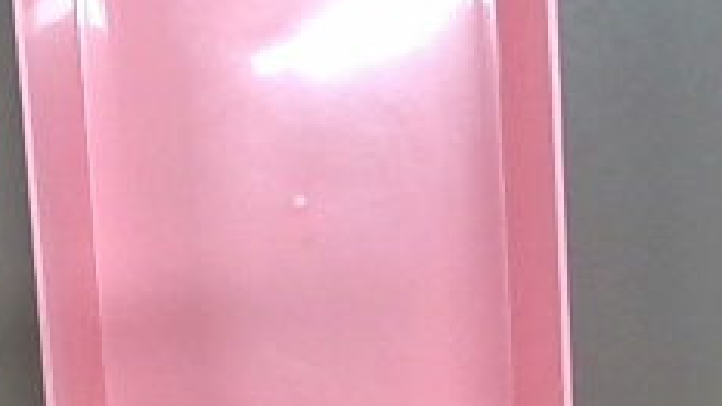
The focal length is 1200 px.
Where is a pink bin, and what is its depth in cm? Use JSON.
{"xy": [289, 75], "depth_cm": 63.8}
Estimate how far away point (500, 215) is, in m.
0.639
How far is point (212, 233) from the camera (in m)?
0.648
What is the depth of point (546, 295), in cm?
57.3
